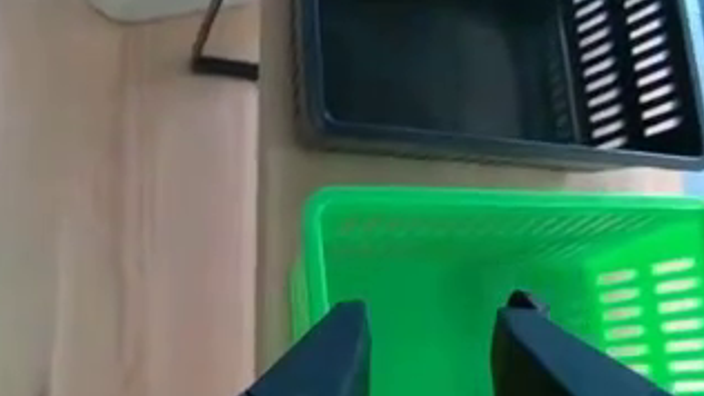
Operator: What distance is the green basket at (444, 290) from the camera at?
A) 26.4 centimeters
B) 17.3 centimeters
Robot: A
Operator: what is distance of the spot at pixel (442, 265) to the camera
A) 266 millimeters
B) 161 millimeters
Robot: A
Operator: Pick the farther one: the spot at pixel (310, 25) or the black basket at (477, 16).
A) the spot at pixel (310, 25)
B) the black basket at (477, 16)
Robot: B
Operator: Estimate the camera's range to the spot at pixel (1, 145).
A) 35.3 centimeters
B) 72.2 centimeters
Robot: A
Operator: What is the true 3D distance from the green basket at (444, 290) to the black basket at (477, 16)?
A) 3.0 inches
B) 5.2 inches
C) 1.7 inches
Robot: B
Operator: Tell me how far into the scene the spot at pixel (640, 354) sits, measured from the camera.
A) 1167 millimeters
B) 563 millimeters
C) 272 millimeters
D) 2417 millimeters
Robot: C
